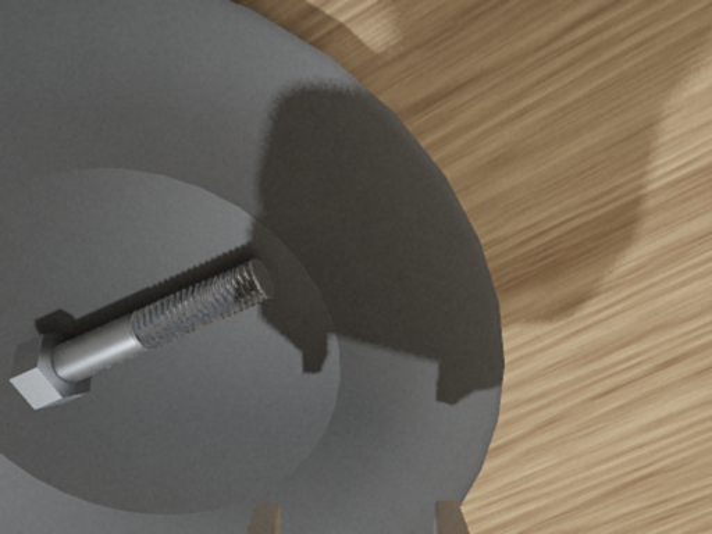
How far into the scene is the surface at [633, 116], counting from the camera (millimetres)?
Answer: Estimated at 137 millimetres.
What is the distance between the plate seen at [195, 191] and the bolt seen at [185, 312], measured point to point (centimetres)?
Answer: Roughly 3.2 centimetres in a straight line.
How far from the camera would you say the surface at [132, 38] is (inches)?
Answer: Roughly 4.5 inches.
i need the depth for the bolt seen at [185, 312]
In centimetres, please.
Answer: I'd estimate 13.8 centimetres.
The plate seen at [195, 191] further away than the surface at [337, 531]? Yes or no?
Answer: No
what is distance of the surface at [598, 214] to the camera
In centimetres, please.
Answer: It's roughly 14.8 centimetres from the lens.
